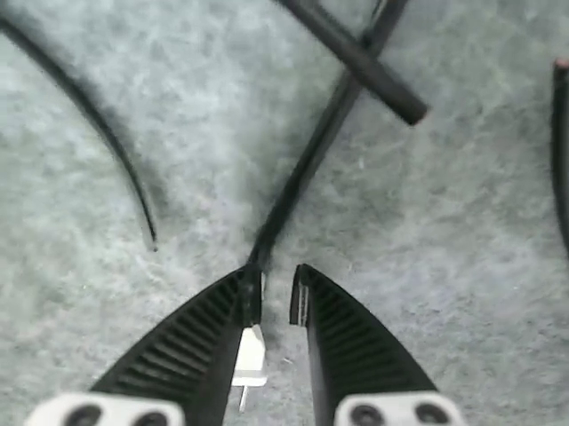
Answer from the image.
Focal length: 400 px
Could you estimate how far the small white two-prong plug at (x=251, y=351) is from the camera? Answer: 5.7 inches.
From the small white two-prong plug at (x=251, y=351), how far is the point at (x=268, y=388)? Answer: 0.9 inches.
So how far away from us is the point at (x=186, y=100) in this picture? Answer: 4.1 inches.
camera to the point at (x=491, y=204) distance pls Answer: 4.5 inches.
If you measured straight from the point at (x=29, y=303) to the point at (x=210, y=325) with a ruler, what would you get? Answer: 3.3 inches.
